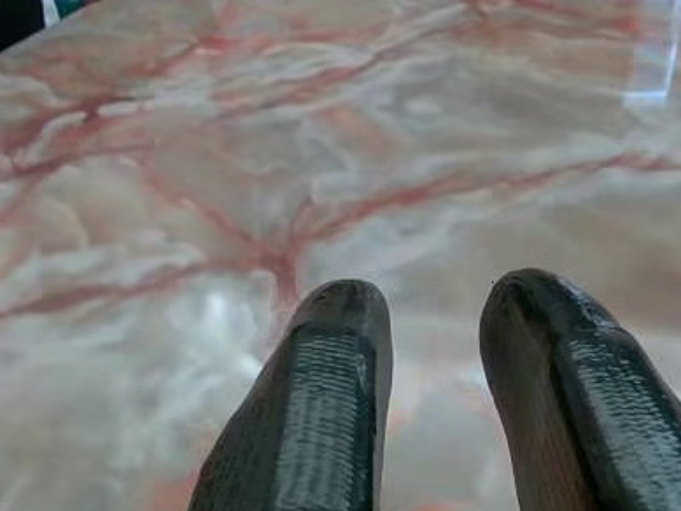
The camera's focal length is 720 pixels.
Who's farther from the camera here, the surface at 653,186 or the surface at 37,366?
surface at 653,186
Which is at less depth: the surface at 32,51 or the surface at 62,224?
surface at 62,224
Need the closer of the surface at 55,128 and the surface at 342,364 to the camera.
surface at 342,364
